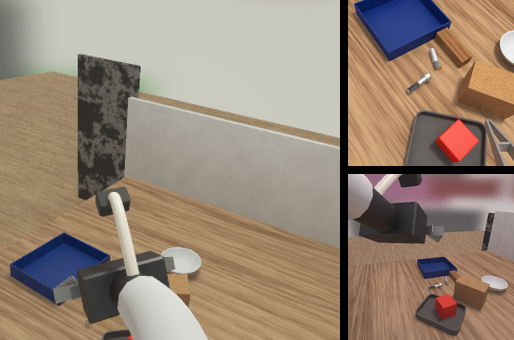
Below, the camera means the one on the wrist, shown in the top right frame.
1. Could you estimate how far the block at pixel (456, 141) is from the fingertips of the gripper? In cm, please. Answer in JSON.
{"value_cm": 19.9}
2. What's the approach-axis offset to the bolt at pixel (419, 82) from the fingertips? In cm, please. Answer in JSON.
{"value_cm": 21.9}
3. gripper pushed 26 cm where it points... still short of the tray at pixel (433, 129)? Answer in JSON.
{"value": false}
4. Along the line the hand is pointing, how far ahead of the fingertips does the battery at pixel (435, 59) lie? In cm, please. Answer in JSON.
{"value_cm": 27.2}
